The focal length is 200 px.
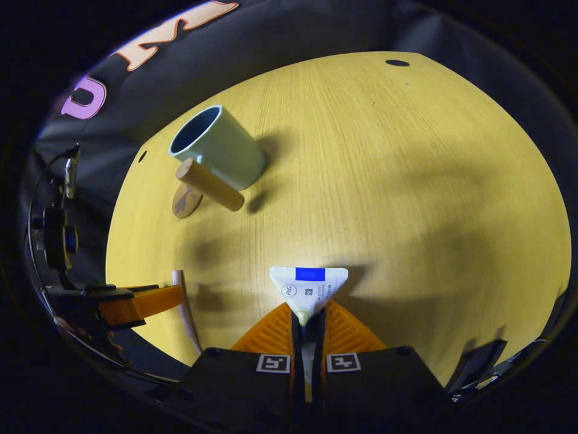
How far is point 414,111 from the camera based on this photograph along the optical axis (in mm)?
176

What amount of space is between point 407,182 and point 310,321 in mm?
159

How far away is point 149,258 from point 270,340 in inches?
12.66

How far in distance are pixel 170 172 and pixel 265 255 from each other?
0.320m

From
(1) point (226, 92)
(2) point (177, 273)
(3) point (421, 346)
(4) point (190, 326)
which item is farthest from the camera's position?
(1) point (226, 92)

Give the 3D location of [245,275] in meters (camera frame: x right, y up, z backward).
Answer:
(-0.047, -0.069, -0.193)

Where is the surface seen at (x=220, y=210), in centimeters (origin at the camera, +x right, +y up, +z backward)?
(-8.9, 1.1, -24.1)

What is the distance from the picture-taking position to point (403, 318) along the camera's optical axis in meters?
0.118

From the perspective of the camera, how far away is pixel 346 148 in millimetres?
196

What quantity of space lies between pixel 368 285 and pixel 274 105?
336 mm

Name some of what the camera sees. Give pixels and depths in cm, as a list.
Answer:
- thin pale strip (186, 307): 21.3 cm
- coaster (186, 200): 27.7 cm

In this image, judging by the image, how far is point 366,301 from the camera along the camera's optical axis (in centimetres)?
13.7

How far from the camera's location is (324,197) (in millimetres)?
187

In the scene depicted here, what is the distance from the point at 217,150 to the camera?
169 millimetres

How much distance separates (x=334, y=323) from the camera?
100mm

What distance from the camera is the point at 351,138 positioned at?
198 millimetres

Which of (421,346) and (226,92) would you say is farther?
(226,92)

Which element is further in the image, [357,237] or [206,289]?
[206,289]
